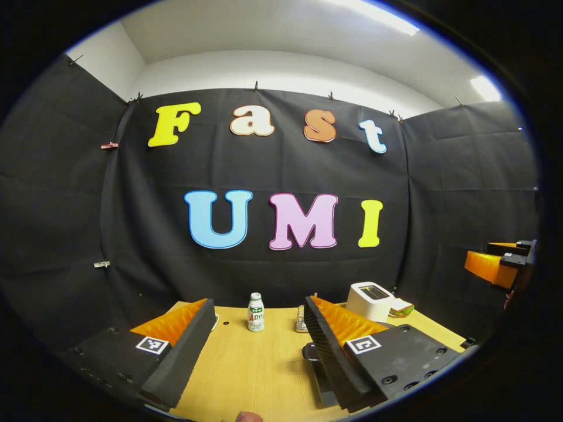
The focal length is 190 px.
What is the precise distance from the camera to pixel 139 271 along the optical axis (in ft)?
2.516

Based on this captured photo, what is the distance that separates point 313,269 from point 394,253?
0.564m

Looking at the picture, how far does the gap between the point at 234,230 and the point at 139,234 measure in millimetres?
533

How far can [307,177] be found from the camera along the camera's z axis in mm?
956

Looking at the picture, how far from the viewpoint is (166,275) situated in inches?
31.34

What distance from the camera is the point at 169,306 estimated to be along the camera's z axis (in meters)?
0.788

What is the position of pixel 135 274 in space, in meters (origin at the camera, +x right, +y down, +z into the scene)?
(-0.797, 0.400, 0.750)

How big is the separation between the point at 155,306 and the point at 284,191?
1.048 metres

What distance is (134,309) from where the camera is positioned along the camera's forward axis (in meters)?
0.681

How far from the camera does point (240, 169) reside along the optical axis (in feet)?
2.988

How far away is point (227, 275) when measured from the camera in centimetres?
87.7

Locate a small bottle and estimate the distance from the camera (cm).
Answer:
[255, 313], 59.5 cm

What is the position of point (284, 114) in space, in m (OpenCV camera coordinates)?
(0.036, -0.629, 0.953)

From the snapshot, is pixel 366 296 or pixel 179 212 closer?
pixel 366 296

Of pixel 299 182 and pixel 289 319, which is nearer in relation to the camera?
pixel 289 319

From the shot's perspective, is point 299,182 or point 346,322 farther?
point 299,182

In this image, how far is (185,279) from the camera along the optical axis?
81.6 centimetres

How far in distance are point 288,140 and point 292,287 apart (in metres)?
0.892
